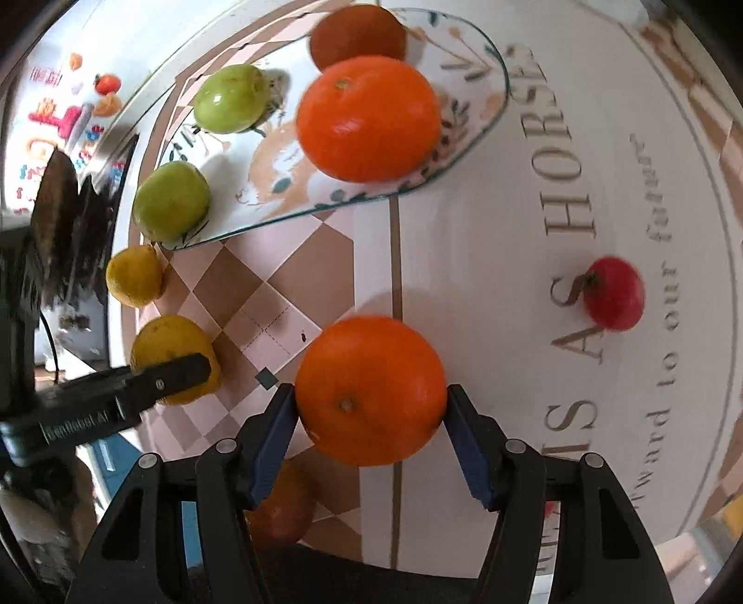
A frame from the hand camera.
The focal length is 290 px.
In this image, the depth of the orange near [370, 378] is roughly 92mm.
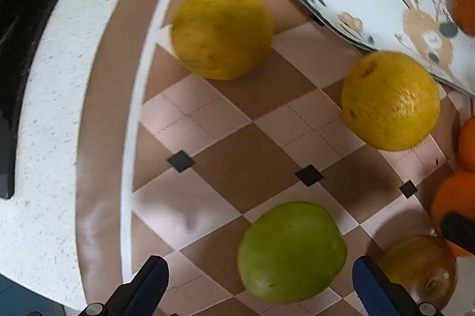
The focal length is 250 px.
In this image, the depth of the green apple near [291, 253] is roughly 114mm.
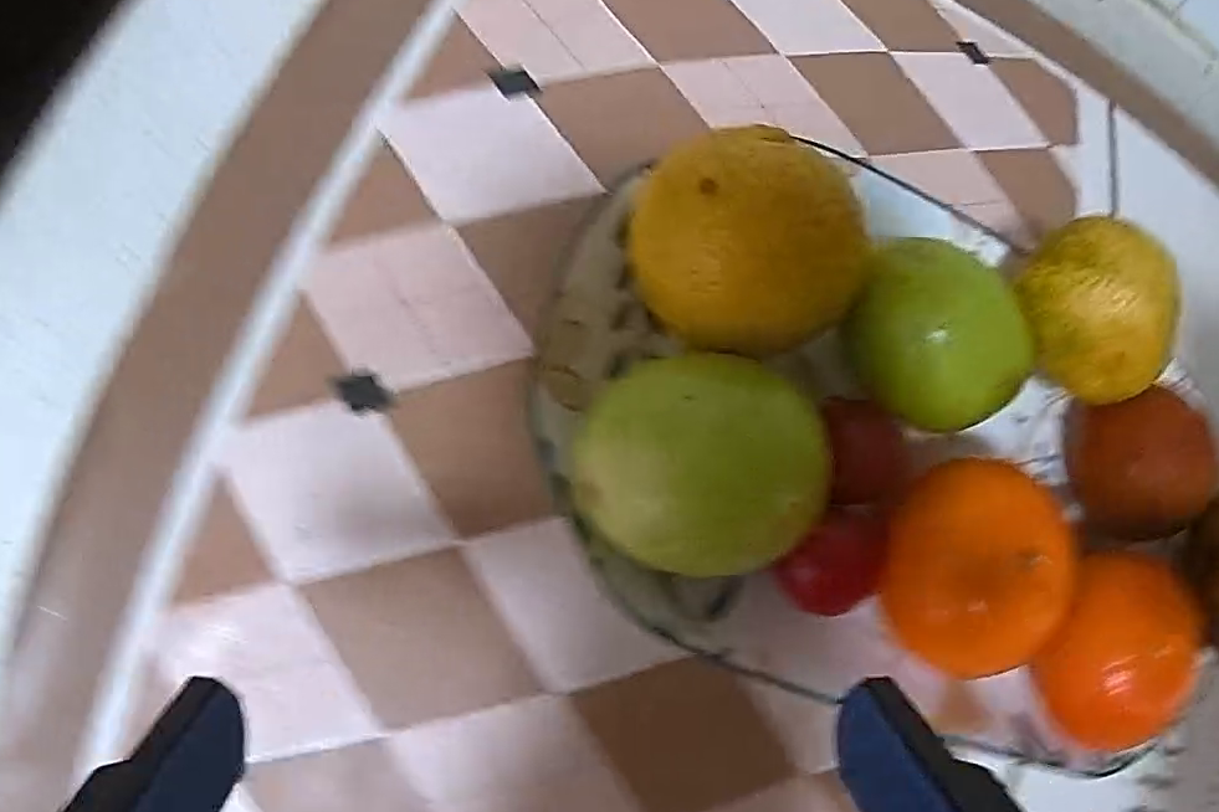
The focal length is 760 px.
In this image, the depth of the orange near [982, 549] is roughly 167mm.
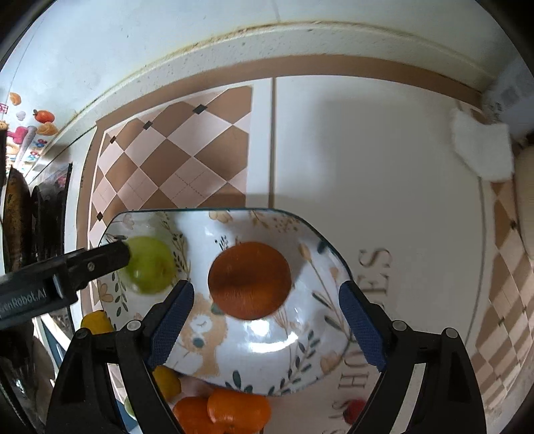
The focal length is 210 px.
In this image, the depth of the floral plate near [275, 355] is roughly 154mm.
